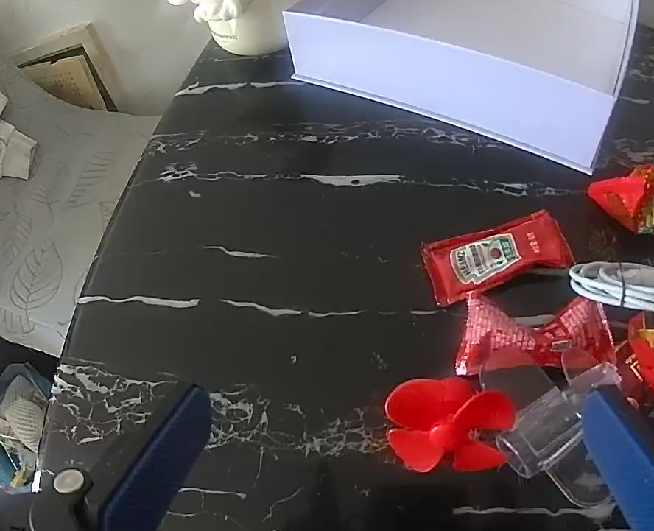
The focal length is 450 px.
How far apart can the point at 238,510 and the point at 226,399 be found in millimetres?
53

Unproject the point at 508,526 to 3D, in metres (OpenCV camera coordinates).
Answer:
(0.070, 0.110, 0.153)

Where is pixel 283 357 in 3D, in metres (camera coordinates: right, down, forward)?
(-0.021, 0.044, 0.212)

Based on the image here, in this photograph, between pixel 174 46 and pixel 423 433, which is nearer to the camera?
pixel 423 433

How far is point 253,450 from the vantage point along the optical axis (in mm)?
191

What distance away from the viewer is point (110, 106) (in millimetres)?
884

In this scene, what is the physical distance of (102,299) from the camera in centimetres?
25.0

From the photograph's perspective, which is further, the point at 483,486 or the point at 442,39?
the point at 442,39

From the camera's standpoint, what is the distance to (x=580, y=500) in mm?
151

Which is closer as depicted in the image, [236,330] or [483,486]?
[483,486]

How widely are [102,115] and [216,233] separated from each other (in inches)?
29.16

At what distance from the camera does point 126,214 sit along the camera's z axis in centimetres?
28.1

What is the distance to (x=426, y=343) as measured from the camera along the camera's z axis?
0.203 m

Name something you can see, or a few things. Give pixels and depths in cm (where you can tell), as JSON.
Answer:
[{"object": "coiled white cable", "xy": [644, 285]}, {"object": "open white box", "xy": [471, 20], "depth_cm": 33.2}, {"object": "clear plastic clip", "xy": [549, 428]}, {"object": "red plastic propeller", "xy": [445, 432], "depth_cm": 15.7}, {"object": "ketchup packet", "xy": [490, 255], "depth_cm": 21.2}, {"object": "black marble table", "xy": [266, 292], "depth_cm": 23.2}]

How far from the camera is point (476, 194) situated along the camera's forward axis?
24.1cm

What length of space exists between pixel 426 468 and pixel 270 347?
9.2 centimetres

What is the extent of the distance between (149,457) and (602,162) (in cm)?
27.8

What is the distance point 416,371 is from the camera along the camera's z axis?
197 millimetres
